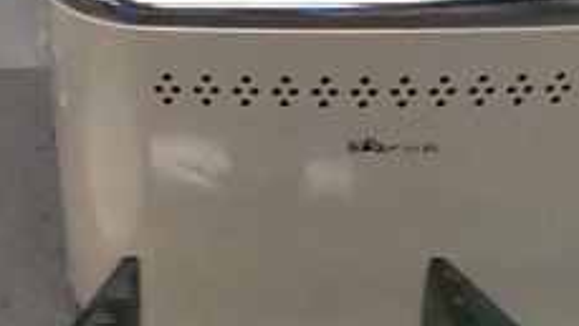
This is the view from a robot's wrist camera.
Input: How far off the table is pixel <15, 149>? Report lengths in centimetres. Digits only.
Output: 0.0
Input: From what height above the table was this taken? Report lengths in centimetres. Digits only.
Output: 33.7
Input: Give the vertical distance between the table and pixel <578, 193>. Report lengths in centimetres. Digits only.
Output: 9.9
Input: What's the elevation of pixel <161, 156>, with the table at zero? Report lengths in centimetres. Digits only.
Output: 12.0
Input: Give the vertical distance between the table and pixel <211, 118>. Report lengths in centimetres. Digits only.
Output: 13.8
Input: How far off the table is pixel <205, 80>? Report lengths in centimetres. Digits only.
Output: 15.3
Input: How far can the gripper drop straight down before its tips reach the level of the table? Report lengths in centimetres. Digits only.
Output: 26.6
